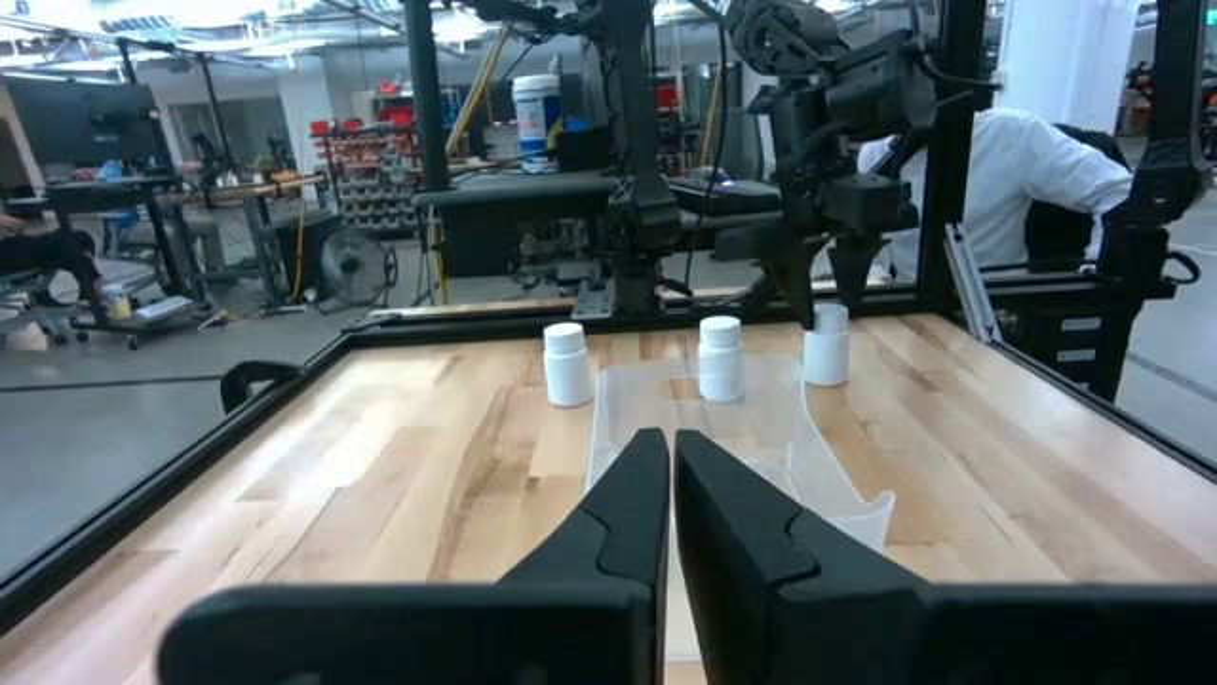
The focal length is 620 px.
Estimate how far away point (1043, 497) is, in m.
0.408
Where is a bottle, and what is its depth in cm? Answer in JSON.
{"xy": [567, 364], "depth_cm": 56.7}
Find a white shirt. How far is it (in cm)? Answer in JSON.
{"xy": [1029, 164], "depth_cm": 91.8}
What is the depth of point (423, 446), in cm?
52.2
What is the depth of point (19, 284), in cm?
312.3
